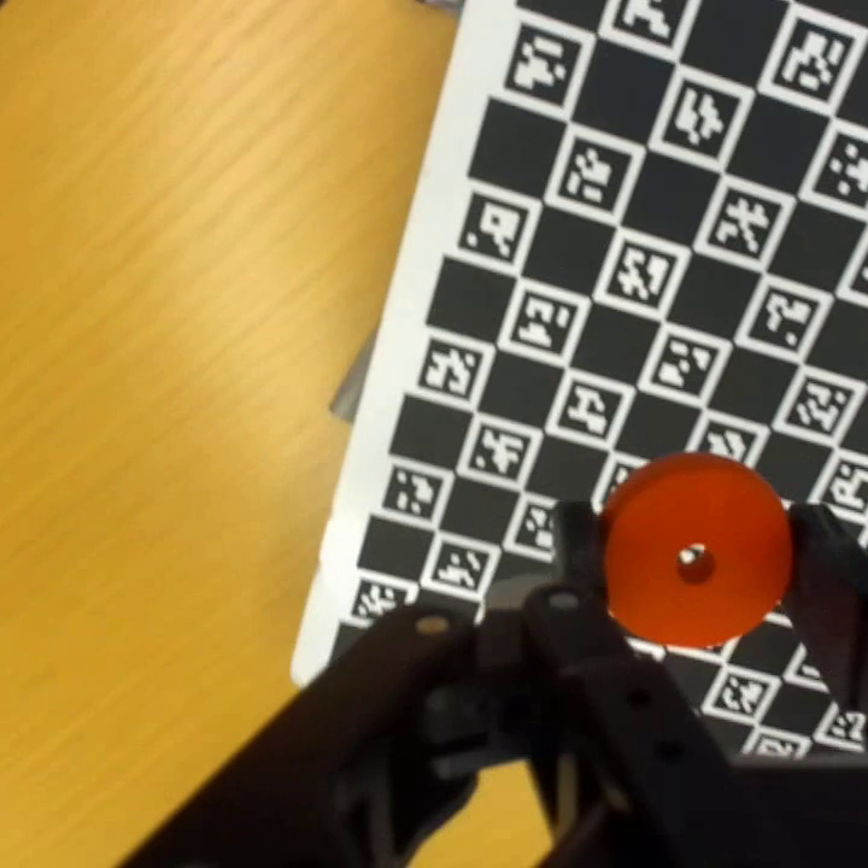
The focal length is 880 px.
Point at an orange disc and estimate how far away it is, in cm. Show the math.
Pixel: (693, 520)
Opposite edges: (690, 453), (705, 645)
Size in pixels = sqrt((705 - 690)**2 + (645 - 453)**2) = 193 px
True size ~ 3.6 cm
Distance from the camera = focal length * true size / size in pixels = 880 * 3.6 / 193 = 16.4 cm
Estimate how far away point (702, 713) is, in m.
0.29
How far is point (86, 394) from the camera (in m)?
0.27
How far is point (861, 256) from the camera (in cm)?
22.6
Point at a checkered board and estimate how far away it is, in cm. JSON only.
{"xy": [822, 233], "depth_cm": 22.4}
